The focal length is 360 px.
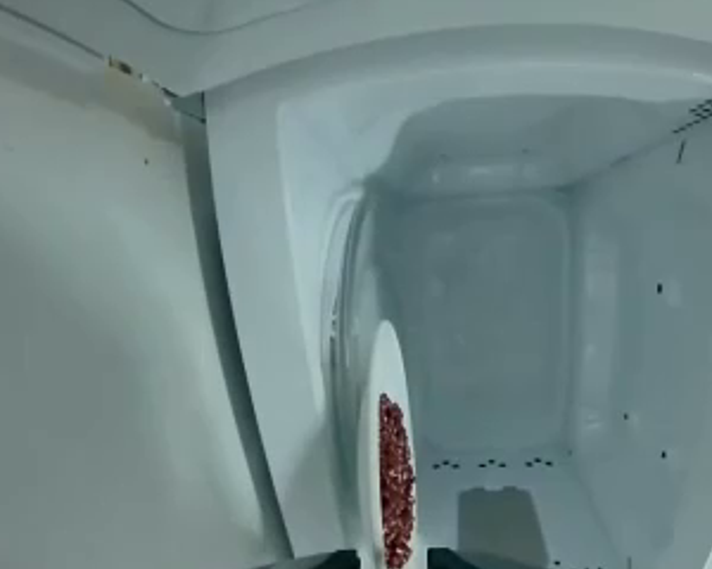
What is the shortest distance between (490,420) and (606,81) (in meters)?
0.33

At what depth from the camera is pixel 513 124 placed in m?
0.22

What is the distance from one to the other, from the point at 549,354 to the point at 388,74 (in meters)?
0.32

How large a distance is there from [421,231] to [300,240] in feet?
0.81

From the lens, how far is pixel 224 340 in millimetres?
141

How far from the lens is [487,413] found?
34.8 centimetres

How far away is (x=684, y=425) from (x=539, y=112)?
0.20 m

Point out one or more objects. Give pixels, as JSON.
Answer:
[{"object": "plate", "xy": [385, 480]}]

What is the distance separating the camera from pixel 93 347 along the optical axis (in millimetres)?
87

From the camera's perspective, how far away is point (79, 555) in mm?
62

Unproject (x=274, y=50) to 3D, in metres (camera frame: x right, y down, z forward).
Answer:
(-0.024, -0.067, 0.098)

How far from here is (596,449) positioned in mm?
261

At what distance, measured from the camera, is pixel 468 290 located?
0.35 meters

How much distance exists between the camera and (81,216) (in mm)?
89

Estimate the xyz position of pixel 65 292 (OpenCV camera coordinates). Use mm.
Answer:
(-75, -2, 82)

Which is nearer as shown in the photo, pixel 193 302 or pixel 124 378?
pixel 124 378

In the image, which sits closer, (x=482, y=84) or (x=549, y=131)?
(x=482, y=84)

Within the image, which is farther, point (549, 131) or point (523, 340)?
point (523, 340)
